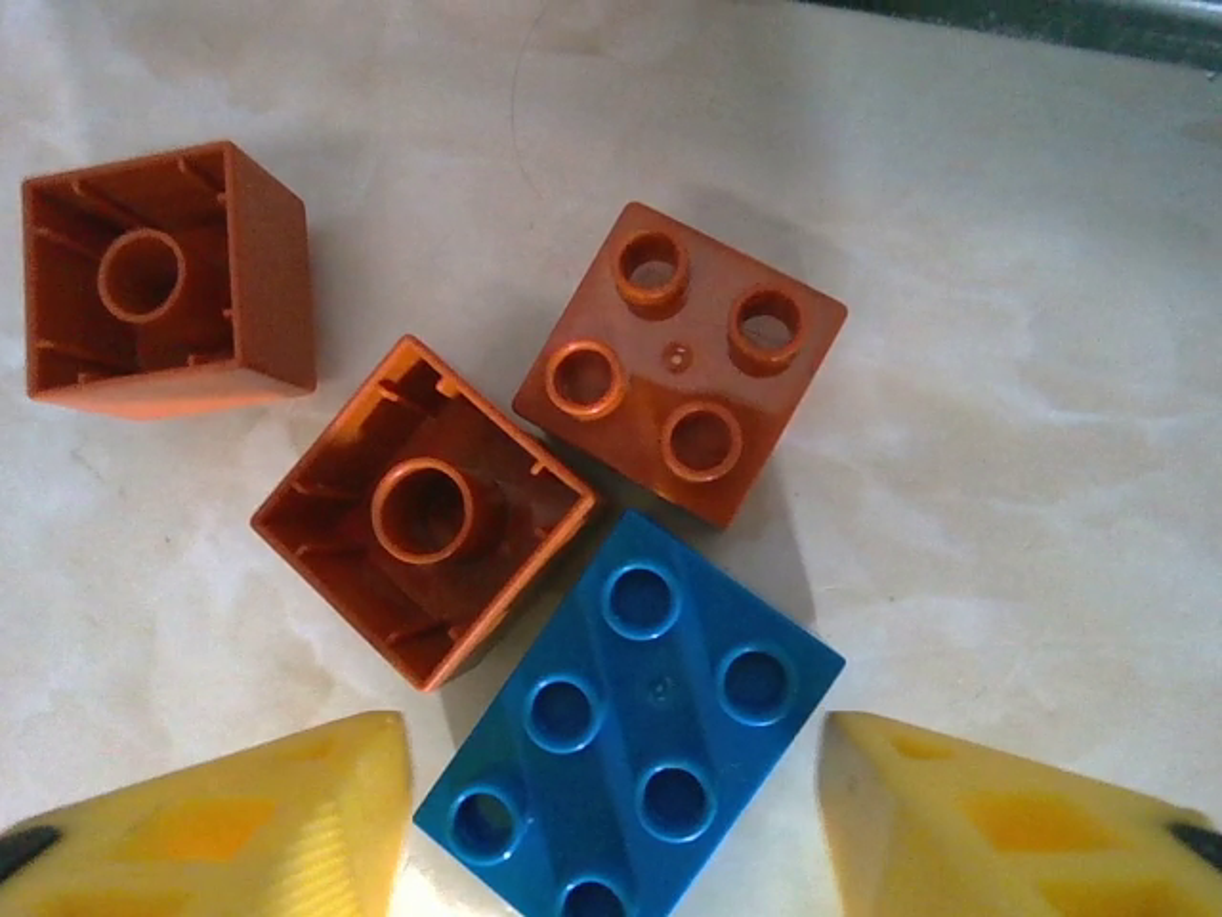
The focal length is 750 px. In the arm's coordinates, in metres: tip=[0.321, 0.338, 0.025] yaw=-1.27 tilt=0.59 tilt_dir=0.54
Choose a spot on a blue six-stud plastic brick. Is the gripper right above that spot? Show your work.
Blue six-stud plastic brick: pixel (640, 717)
Going straight down, the gripper lands at: (616, 750)
Gap right in the picture: about 0.004 m
Gap up in the picture: about 0.005 m
Picture right, in the arm's axes = (cos(yaw), sin(yaw)) = (cos(-1.27), sin(-1.27)) = (0.296, -0.955)
Picture up, in the arm's axes = (-sin(yaw), cos(yaw)) = (0.955, 0.296)
Move = gap right * picture right + gap up * picture up = 0.004 * (0.296, -0.955) + 0.005 * (0.955, 0.296) = (0.006, -0.002) m
New position = tip + move = (0.321, 0.338) + (0.006, -0.002) = (0.327, 0.336) m
Length of the move = sqrt(0.006^2 + (-0.002)^2) = 0.006 m
Lined up (within 0.02 m)? 0.006 < 0.02, so yes
